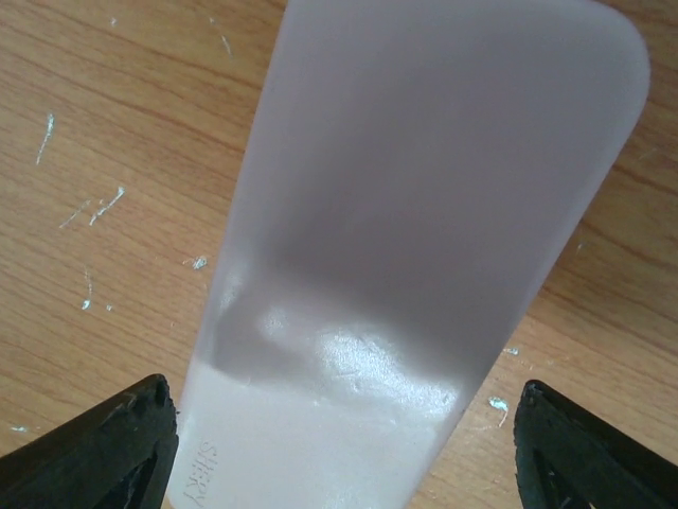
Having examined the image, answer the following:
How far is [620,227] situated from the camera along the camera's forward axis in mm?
103

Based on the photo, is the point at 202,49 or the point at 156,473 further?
the point at 202,49

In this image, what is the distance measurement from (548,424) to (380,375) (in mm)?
36

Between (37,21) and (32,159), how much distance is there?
0.04 m

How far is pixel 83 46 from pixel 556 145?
13.4 centimetres

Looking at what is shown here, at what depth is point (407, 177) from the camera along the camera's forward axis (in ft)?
0.28

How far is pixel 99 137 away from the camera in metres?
0.13

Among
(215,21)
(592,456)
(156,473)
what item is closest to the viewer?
(592,456)

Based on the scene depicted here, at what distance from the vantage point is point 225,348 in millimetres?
104

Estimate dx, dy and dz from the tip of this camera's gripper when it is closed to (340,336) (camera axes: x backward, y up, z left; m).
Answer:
(0.000, 0.013, 0.001)

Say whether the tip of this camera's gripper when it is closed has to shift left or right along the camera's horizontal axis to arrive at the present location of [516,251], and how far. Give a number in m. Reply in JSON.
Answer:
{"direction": "right", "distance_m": 0.035}

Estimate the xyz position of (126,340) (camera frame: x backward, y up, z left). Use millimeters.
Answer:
(-154, -33, 79)

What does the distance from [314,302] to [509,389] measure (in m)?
0.07

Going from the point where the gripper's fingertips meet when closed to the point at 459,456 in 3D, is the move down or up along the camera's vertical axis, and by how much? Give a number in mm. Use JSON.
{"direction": "down", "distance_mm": 33}

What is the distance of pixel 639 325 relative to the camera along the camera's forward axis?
10.9cm

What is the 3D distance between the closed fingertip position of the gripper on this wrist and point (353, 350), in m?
0.01

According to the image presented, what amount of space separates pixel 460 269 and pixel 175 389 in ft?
0.39

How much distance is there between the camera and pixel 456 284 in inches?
3.46

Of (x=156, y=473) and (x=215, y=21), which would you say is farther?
(x=215, y=21)

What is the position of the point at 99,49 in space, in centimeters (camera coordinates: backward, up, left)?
(-12.3, 6.1, 7.2)

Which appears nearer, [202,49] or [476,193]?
[476,193]

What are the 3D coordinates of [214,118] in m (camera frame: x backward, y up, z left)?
(-0.121, 0.039, 0.036)

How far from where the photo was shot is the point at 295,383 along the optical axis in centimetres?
10.2

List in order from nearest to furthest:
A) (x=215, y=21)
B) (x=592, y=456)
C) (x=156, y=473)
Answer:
(x=592, y=456)
(x=156, y=473)
(x=215, y=21)

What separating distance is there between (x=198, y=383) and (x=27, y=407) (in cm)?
12.5

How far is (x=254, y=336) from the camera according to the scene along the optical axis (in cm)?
10.1

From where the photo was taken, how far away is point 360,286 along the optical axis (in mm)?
92
